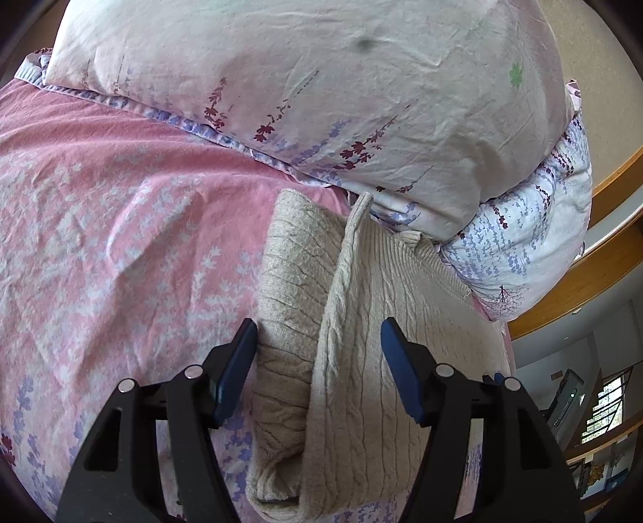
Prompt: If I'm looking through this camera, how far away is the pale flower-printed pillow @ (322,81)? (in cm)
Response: approximately 11.2 cm

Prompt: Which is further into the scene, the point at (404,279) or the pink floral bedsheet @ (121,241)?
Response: the point at (404,279)

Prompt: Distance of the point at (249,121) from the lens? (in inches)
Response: approximately 5.4 in

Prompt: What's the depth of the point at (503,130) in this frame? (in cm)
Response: approximately 14.3 cm

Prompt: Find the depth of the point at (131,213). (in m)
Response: approximately 0.103 m

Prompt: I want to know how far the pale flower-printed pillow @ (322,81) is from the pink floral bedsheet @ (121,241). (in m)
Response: approximately 0.138 m

